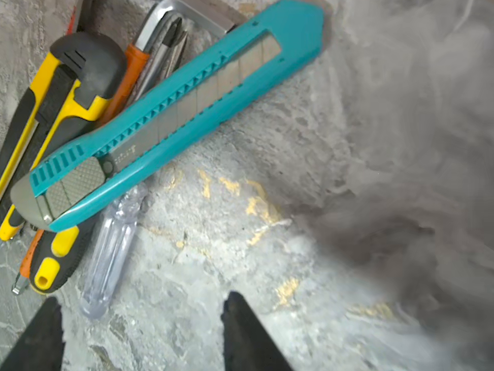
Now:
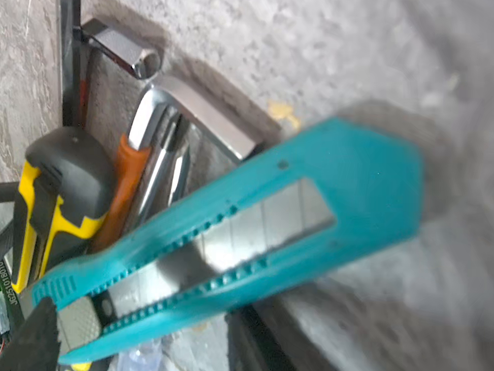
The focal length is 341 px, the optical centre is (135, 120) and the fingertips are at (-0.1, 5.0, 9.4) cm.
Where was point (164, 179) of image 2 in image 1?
[162, 65]
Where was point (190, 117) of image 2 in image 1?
[191, 15]
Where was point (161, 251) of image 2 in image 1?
[158, 106]
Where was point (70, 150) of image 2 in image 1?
[94, 40]
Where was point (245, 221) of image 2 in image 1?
[226, 68]
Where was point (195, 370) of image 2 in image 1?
[166, 223]
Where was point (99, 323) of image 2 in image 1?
[103, 174]
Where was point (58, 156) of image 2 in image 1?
[84, 43]
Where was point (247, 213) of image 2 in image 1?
[230, 58]
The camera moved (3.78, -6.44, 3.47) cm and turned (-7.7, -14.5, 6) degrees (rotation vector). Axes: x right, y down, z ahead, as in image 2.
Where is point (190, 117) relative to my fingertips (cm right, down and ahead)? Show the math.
Match in image 1: (191, 15)
Lens distortion: small
With the camera's turn undone = (191, 15) rotated by (7.7, 14.5, -6) degrees = (276, -59)
Shift in y = -59 - 117 = -176 px
Pixels from centre = -59 - 120 = -179 px
Depth = (focal length * move down - pixels from centre * move ahead) / shift = (341 * (-6.44) - (-179) * 3.47) / (-176) = (-2196.04 - (-621.13)) / (-176) = -1574.91 / (-176) = 8.9 cm
Right of the camera = (x - centre x) * depth / focal length = (190 - 135) * 8.9 / 341 = 1.4 cm
Down from the camera = (y - centre y) * depth / focal length = (117 - 120) * 8.9 / 341 = -0.1 cm
Offset = (right, down, depth) - fingertips = (1.4, -0.1, 8.9) - (-0.1, 5.0, 9.4) = (1.5, -5.1, -0.5) cm
Between the fingers? no
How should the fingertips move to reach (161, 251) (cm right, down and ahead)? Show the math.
Match in image 1: (158, 106)
Lens distortion: small
With the camera's turn undone = (158, 106) rotated by (7.7, 14.5, -6) degrees = (245, 50)
Shift in y = 50 - 251 = -201 px
Pixels from centre = 50 - 120 = -70 px
Depth = (focal length * move down - pixels from centre * move ahead) / shift = (341 * (-6.44) - (-70) * 3.47) / (-201) = (-2196.04 - (-242.9)) / (-201) = -1953.14 / (-201) = 9.7 cm
Right of the camera: about 0.7 cm
Down from the camera: about 3.5 cm
Offset = (right, down, depth) - fingertips = (0.7, 3.5, 9.7) - (-0.1, 5.0, 9.4) = (0.8, -1.5, 0.3) cm
Between the fingers? maybe
